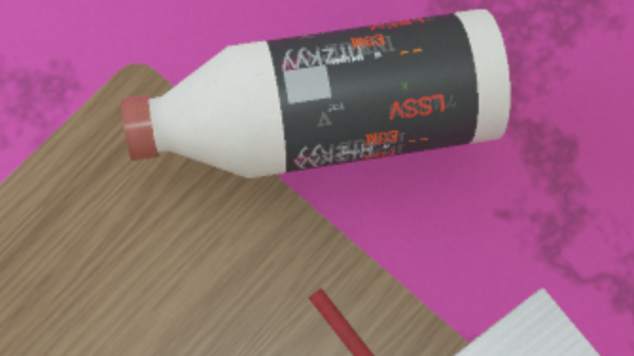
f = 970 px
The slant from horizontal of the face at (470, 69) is 15 degrees.
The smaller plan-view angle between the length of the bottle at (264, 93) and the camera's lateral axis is 10 degrees.
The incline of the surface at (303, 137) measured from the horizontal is 52 degrees.
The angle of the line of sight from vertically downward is 19 degrees.
